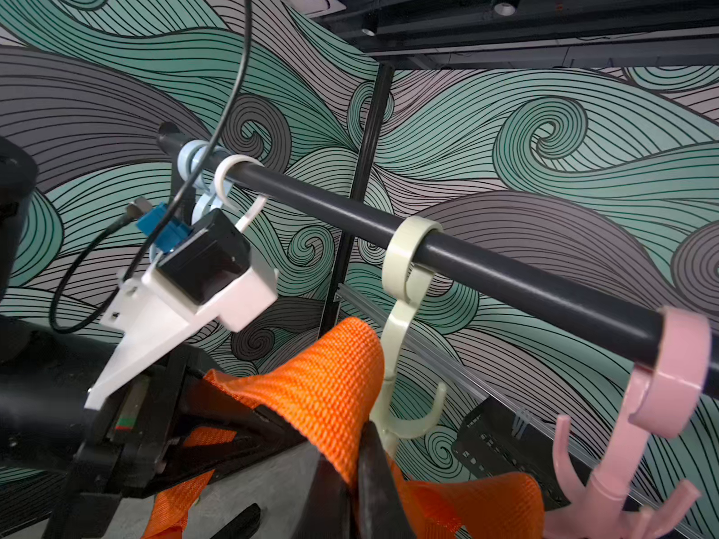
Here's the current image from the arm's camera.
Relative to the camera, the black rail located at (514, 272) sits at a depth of 134mm.
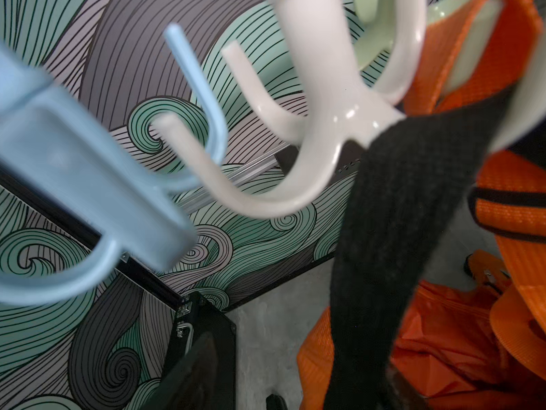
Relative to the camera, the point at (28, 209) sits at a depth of 503mm.
